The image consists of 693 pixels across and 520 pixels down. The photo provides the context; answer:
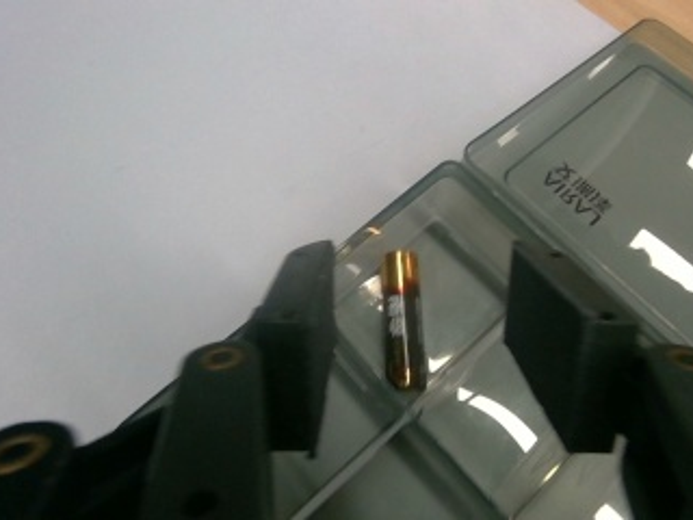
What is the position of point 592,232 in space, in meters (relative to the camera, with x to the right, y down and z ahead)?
(0.093, -0.010, 0.172)

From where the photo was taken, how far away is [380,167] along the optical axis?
0.20 meters

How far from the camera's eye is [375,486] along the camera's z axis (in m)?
0.16

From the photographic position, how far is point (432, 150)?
202 millimetres

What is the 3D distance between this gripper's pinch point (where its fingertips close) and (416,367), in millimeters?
56

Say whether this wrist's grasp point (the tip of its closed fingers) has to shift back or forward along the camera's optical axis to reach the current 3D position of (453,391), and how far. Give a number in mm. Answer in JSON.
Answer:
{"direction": "forward", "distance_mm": 54}

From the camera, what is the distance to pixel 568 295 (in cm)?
7.5

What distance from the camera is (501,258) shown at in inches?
7.16

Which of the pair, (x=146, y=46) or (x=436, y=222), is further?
(x=146, y=46)

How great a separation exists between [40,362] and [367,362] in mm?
120

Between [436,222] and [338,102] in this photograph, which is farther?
[338,102]

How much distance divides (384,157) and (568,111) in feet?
0.26

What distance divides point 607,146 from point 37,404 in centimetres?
23.8

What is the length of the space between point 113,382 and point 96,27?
0.17m

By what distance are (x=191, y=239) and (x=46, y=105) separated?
99 mm

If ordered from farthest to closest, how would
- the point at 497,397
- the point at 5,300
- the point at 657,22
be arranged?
the point at 657,22 > the point at 5,300 > the point at 497,397

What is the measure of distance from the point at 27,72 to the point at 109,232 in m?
0.10

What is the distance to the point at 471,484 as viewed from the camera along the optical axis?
15.4 centimetres

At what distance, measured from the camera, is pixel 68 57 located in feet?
0.75

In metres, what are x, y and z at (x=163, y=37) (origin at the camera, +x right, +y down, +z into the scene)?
(-0.087, -0.106, 0.230)

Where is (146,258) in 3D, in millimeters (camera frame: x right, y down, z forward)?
(-79, 0, 191)

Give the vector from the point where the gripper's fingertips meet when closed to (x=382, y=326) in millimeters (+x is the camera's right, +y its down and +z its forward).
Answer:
(-3, 18, 64)

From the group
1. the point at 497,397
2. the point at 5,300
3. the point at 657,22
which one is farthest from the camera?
the point at 657,22

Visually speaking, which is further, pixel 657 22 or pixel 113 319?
pixel 657 22

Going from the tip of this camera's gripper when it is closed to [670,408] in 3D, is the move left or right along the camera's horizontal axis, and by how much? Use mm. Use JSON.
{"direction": "right", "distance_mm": 24}

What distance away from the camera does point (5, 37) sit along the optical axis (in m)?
0.23

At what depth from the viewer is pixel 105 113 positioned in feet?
0.71
